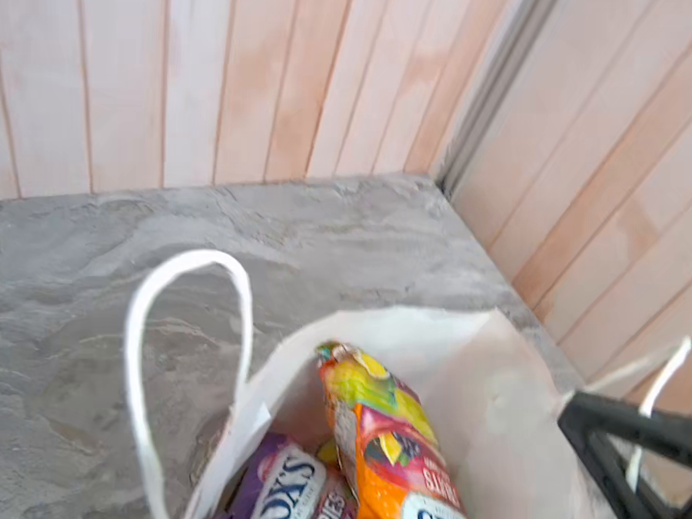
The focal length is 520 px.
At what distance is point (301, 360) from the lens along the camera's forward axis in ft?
1.018

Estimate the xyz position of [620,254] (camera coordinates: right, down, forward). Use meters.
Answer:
(0.390, -0.006, 0.696)

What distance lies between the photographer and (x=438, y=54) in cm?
75.3

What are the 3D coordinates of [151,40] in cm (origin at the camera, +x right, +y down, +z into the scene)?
(-19.4, -20.8, 56.9)

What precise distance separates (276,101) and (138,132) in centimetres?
16.7

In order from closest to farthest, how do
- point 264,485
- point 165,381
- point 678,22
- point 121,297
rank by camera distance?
point 264,485
point 165,381
point 121,297
point 678,22

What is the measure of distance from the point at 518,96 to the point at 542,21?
10.4 cm

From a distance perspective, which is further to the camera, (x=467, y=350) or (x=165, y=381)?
(x=165, y=381)

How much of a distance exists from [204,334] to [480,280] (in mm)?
405

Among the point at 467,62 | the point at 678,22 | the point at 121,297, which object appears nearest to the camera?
the point at 121,297

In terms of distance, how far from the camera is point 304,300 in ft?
2.085

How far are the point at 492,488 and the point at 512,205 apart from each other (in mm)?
604

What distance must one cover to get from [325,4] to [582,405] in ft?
1.800

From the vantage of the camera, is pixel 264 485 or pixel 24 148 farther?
pixel 24 148

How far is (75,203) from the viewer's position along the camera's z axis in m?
0.630

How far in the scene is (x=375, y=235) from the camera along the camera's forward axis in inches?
29.66

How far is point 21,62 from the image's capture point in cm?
53.0

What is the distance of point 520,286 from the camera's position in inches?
33.35

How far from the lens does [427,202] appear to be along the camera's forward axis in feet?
2.778

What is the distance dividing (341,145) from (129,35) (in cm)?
31.2

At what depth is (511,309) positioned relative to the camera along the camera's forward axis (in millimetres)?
741

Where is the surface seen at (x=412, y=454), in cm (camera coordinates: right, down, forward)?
(3.7, 9.9, 27.0)

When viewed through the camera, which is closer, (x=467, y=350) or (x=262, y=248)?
(x=467, y=350)
